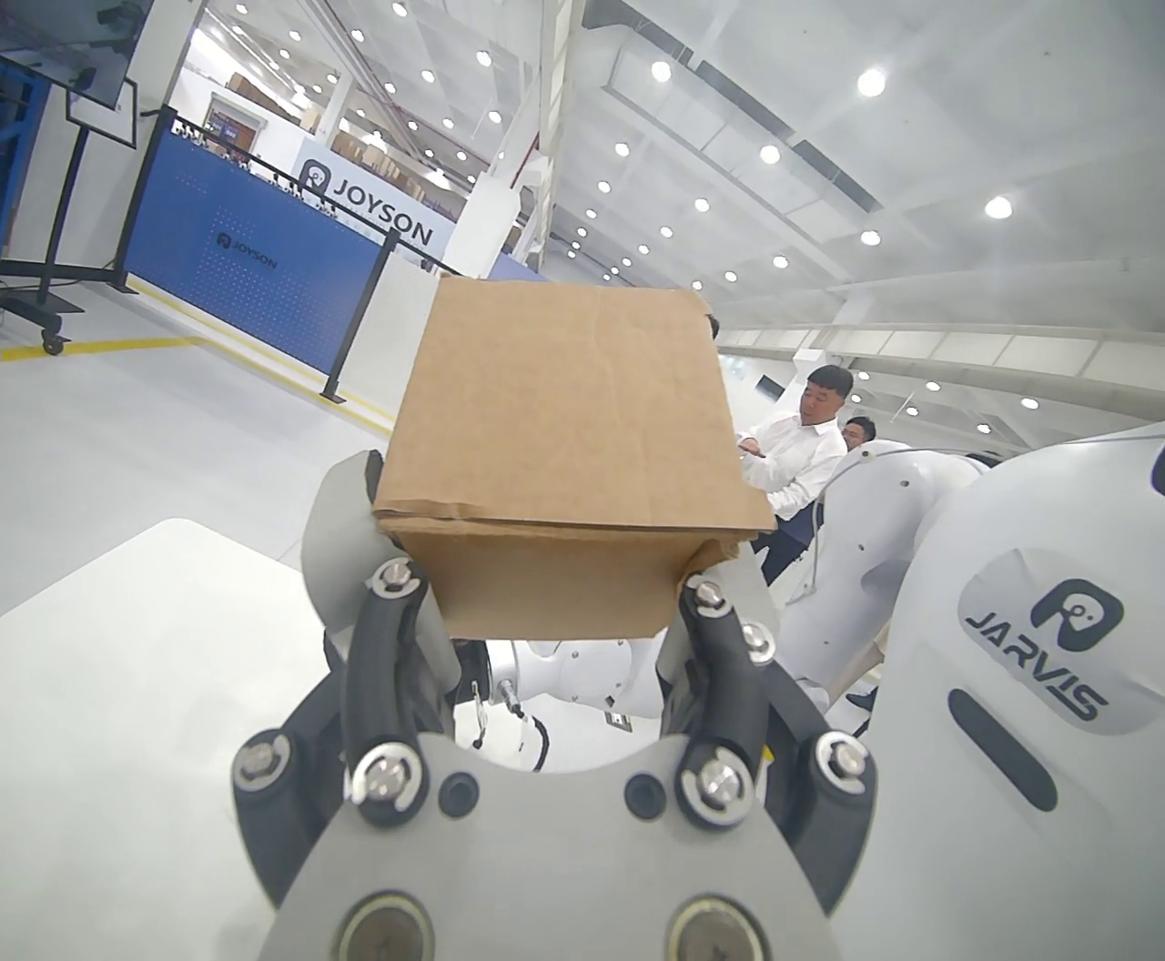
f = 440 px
1. Tell me the width of the carton in the real world. [cm] Round it. Say it as you would aloud.
Eight centimetres
2. Range to the carton in cm? Round it. Say it as you would aloud.
Ten centimetres
